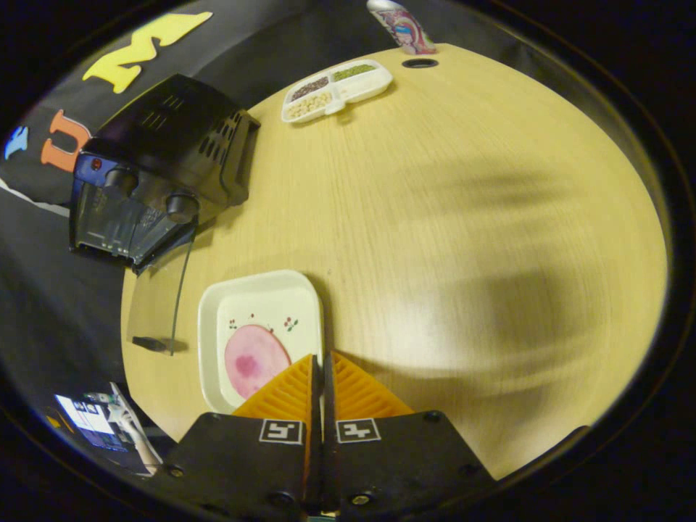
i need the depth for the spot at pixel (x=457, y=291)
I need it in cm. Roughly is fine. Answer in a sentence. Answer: The distance from the camera to the spot at pixel (x=457, y=291) is 12 centimetres.
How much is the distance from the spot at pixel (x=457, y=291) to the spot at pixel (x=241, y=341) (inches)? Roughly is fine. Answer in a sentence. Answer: The actual distance between the spot at pixel (x=457, y=291) and the spot at pixel (x=241, y=341) is close to 7 inches.
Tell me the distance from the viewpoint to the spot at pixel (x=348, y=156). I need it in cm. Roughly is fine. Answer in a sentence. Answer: Along the camera's viewing axis, the spot at pixel (x=348, y=156) is 19 centimetres out.
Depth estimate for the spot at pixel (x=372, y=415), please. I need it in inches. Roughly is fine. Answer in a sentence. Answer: The range from the camera to the spot at pixel (x=372, y=415) is 3 inches.
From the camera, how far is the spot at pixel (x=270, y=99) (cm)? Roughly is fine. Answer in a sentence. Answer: Along the camera's viewing axis, the spot at pixel (x=270, y=99) is 35 centimetres out.
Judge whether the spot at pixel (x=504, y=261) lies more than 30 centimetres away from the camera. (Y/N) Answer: N
